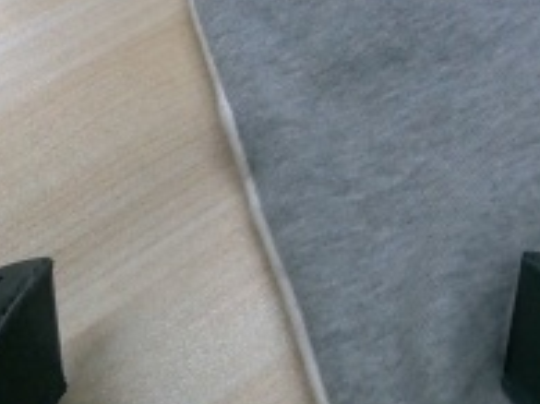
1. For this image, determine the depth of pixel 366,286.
~11.4 cm.
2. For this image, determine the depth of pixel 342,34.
~14.7 cm.
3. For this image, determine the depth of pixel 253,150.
~12.9 cm.
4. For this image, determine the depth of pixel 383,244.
~11.8 cm.
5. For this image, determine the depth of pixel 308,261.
~11.6 cm.
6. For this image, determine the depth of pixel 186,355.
~10.7 cm.
